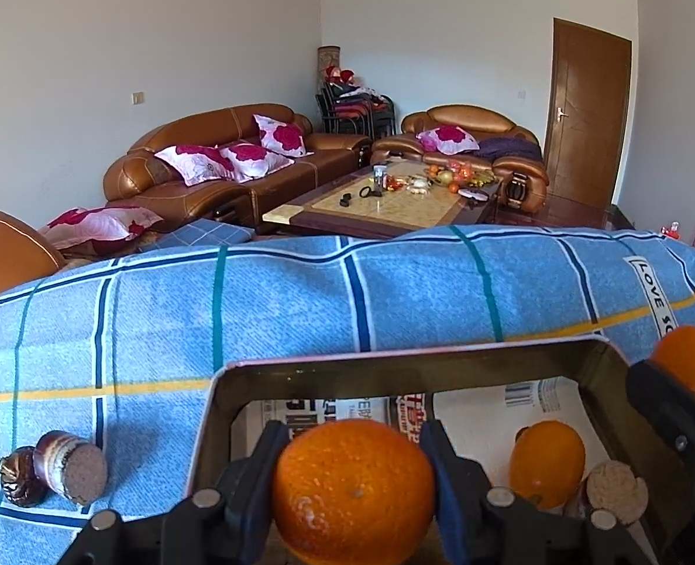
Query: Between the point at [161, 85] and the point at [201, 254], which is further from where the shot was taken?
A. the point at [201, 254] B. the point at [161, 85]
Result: B
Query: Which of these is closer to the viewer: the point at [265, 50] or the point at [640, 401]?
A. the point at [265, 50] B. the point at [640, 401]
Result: B
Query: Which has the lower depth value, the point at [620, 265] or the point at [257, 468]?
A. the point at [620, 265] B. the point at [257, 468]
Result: B
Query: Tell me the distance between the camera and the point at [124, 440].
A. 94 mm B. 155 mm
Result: B
